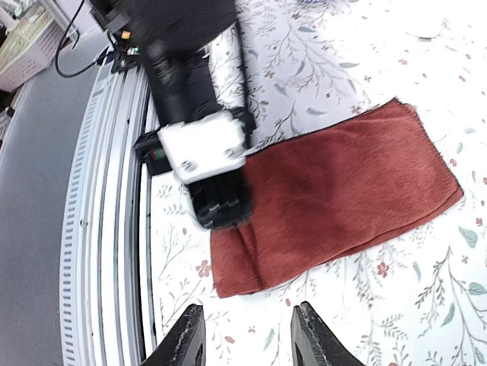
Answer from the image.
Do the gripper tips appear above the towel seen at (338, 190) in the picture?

No.

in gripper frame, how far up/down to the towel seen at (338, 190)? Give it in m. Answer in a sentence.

The up/down move of the end effector in its own frame that lines it up with the towel seen at (338, 190) is 0.028 metres down.

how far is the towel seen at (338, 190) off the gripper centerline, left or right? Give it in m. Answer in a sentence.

The lateral shift required before the jaws line up with the towel seen at (338, 190) is 0.095 metres right.

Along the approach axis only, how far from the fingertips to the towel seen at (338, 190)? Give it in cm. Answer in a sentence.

Only counting the approach direction, the towel seen at (338, 190) is forward of the fingertip plane by 16.2 centimetres.

